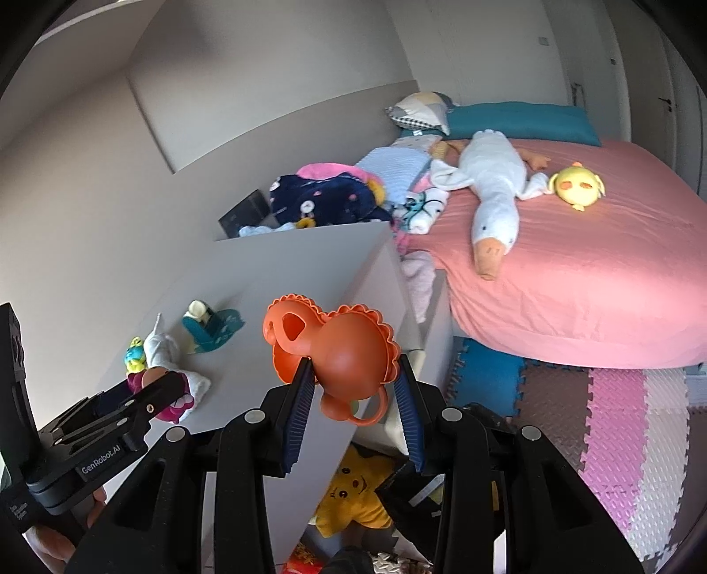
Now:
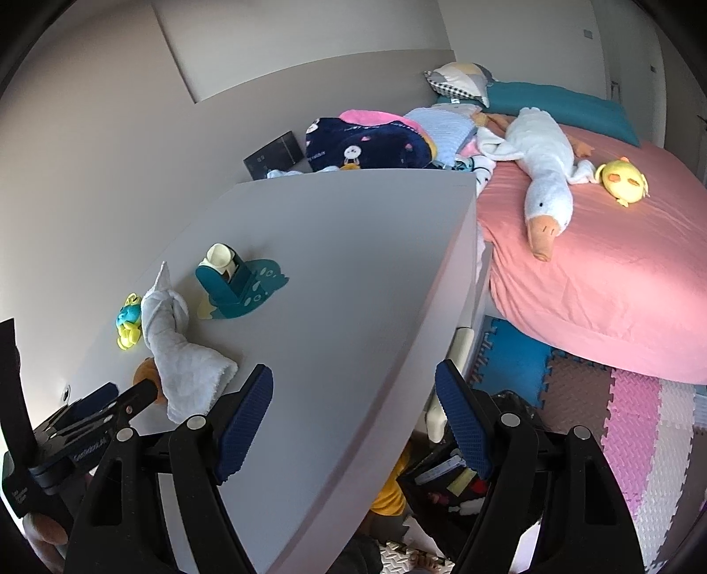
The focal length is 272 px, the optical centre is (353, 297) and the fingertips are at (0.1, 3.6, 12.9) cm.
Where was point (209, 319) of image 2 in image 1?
[194, 353]
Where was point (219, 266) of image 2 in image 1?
[197, 317]
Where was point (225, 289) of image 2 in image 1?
[203, 332]
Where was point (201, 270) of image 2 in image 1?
[185, 319]
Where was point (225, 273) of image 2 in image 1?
[201, 321]
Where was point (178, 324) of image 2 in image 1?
[172, 357]
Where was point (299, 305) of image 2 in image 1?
[250, 341]
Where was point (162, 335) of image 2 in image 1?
[162, 365]
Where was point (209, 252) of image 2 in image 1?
[190, 306]
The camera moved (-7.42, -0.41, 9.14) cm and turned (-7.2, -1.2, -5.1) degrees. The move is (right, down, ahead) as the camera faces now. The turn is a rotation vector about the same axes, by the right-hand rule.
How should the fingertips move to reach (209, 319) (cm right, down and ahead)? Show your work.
In image 1: (194, 353)
Lens distortion: too large to triangulate
Depth ≈ 23.6 cm
Right of the camera ≈ -14.0 cm
Down from the camera ≈ 2.1 cm
Offset = (right, down, depth) − fingertips = (-14.0, 2.1, 23.6) − (0.1, 3.6, 12.9) = (-14.1, -1.5, 10.7) cm
If I closed now, would that point be between the fingertips? no
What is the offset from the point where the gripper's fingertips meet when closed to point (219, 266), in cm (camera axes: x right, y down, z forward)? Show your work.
In image 1: (197, 317)
Lens distortion: too large to triangulate
Depth ≈ 21.6 cm
Right of the camera ≈ -11.8 cm
Down from the camera ≈ -2.7 cm
Offset = (right, down, depth) − fingertips = (-11.8, -2.7, 21.6) − (0.1, 3.6, 12.9) = (-11.9, -6.3, 8.7) cm
If I closed now, would that point be between the fingertips? no
